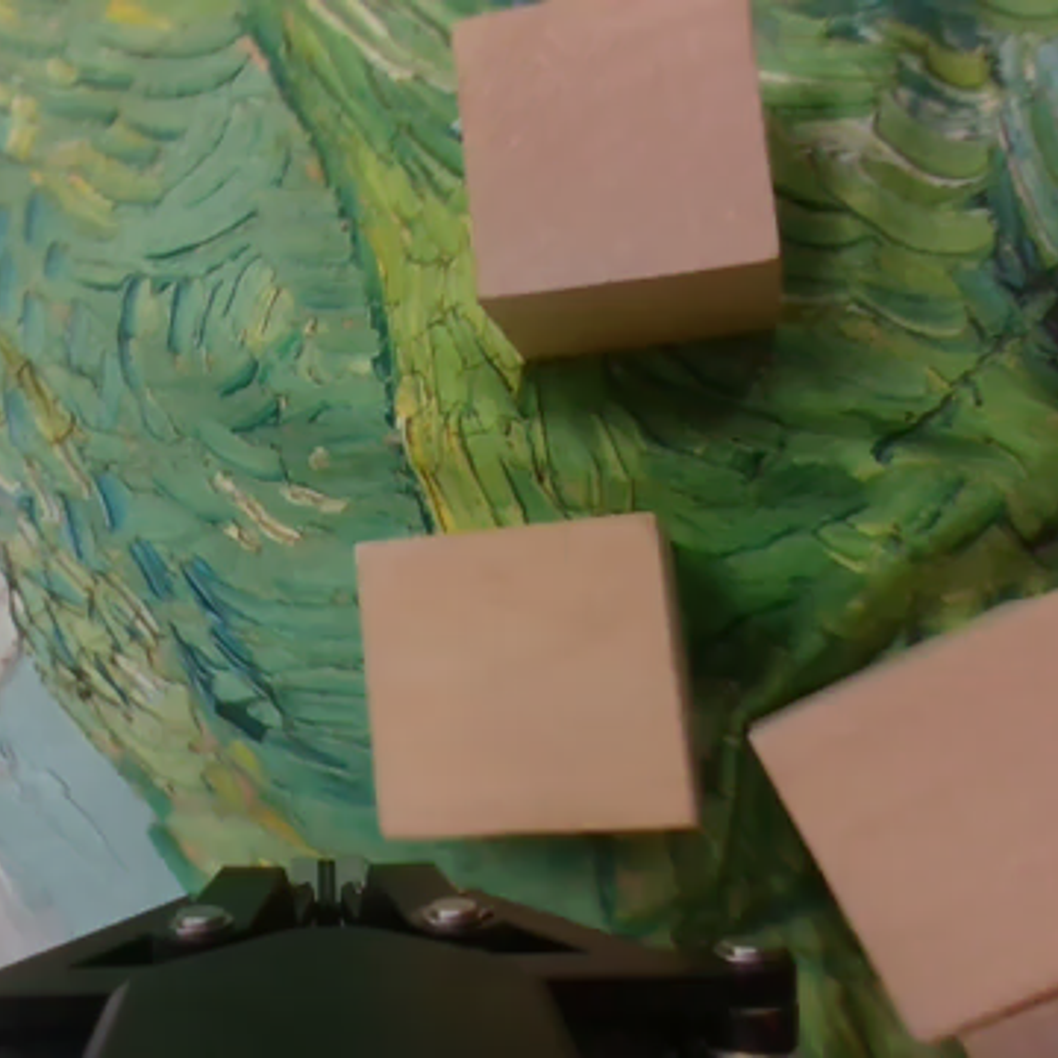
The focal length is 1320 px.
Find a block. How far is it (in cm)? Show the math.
Location: (612, 121)
Edges: (469, 188), (765, 157)
Size in the image = sqrt((765 - 469)^2 + (188 - 157)^2) = 298 px
Actual size ≈ 5.6 cm
Depth = focal length * actual size / size in the image = 1320 * 5.6 / 298 = 24.8 cm
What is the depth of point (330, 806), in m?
0.320
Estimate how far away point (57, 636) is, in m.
0.346
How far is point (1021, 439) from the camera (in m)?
0.284
